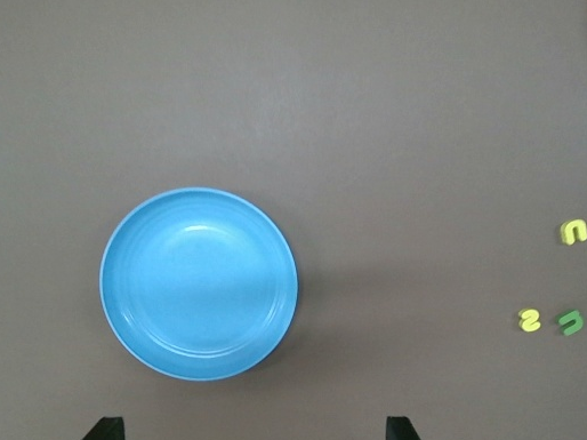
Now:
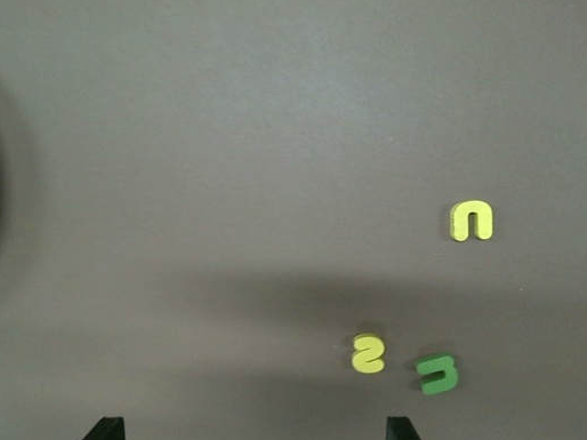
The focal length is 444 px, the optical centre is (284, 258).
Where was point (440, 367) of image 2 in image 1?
[572, 317]
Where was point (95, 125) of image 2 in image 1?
[350, 221]
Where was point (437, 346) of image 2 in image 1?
[567, 306]
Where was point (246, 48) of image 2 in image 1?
[433, 161]
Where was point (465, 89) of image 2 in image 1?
[558, 159]
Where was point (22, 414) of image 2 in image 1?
[321, 409]
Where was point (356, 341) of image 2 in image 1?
[522, 314]
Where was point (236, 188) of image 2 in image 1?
[439, 240]
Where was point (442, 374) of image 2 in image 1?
[573, 321]
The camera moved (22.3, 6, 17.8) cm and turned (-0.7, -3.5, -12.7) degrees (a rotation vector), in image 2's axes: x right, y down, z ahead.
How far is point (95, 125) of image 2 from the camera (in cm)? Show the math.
Same point in image 1: (350, 221)
Lens distortion: small
Corrected for the turn = (350, 221) rotated by (0.7, 3.5, 12.7) degrees = (385, 234)
Disparity in x = 385 - 95 = 290 px
Pixels from centre = 385 - 284 = 101 px
Depth = (focal length · move right - pixels from centre · move ahead) / disparity = (444 · 22.3 - 101 · 17.8) / 290 = (9901.2 - 1797.8) / 290 = 8103.4 / 290 = 27.9 cm
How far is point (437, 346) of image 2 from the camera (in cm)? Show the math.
Same point in image 1: (567, 306)
Lens distortion: small
Corrected for the turn = (567, 306) rotated by (0.7, 3.5, 12.7) degrees = (588, 369)
Disparity in x = 588 - 437 = 151 px
Pixels from centre = 588 - 284 = 304 px
Depth = (focal length · move right - pixels from centre · move ahead) / disparity = (444 · 22.3 - 304 · 17.8) / 151 = (9901.2 - 5411.2) / 151 = 4490 / 151 = 29.7 cm
